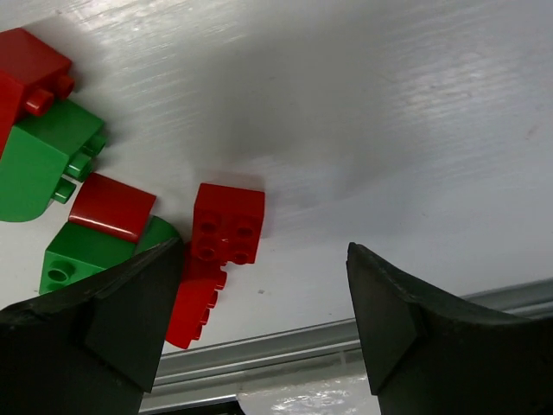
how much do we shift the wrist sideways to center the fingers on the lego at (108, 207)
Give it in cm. left 7.0 centimetres
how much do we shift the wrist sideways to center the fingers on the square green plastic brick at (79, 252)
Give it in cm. left 7.7 centimetres
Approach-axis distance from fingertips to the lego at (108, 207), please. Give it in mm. 16 millimetres
